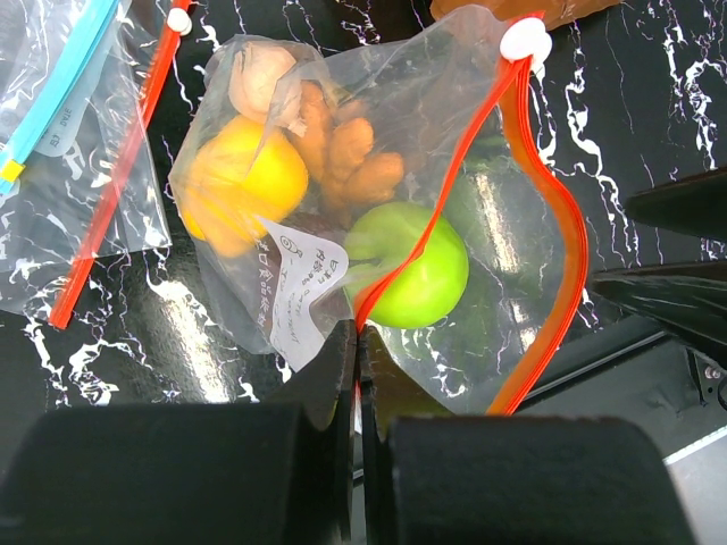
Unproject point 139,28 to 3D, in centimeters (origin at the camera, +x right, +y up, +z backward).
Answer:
(-16.4, 18.0, -31.7)

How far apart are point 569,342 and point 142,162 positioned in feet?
1.336

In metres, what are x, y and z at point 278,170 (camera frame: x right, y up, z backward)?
(-0.053, 0.065, -0.270)

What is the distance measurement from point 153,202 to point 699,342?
0.344 meters

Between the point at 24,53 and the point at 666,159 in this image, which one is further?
the point at 666,159

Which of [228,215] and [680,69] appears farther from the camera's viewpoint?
[680,69]

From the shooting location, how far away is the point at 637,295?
18.4cm

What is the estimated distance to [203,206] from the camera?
27.1cm

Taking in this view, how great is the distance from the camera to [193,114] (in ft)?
1.100

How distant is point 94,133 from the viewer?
1.041 feet

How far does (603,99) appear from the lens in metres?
0.412

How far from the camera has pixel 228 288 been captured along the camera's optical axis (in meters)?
0.350

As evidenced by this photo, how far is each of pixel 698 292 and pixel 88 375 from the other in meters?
0.383

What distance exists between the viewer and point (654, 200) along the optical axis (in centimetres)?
20.5

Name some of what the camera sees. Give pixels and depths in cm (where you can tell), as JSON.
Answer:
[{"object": "blue-stripped bag", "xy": [57, 91], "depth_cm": 29.6}, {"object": "yellow pepper", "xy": [244, 182], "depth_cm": 26.9}, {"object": "green apple", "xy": [415, 266]}]

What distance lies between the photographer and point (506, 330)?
1.344ft

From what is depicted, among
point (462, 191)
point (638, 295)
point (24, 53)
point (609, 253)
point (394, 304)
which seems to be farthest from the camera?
point (609, 253)

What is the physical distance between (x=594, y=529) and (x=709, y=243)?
546 millimetres
